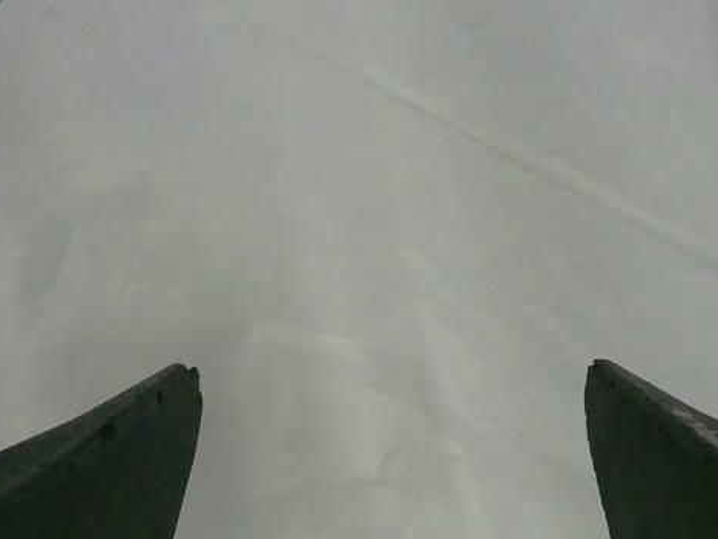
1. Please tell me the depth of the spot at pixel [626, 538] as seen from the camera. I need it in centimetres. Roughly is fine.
12
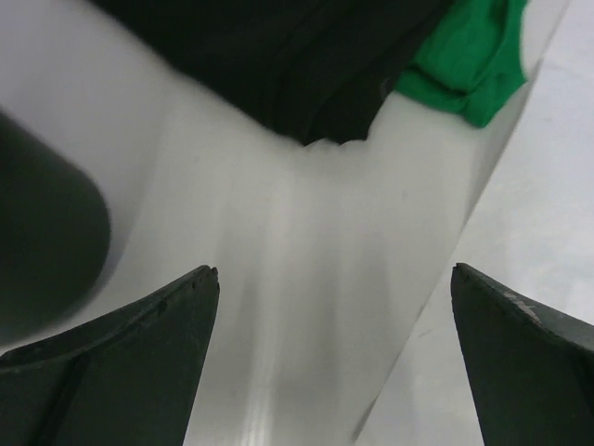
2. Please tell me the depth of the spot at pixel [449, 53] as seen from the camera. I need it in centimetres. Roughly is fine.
22
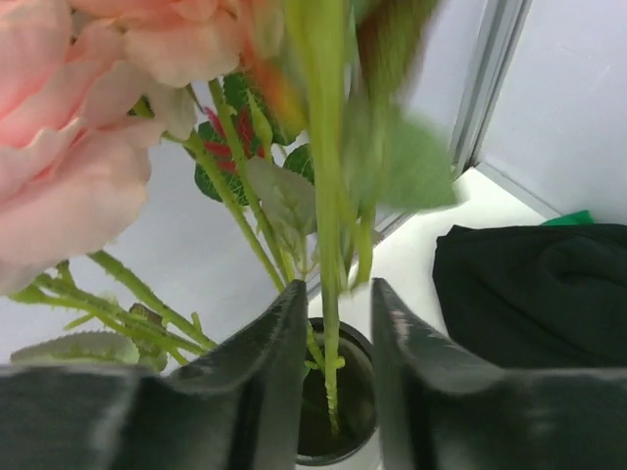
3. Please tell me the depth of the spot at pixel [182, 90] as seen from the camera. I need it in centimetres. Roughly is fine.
11
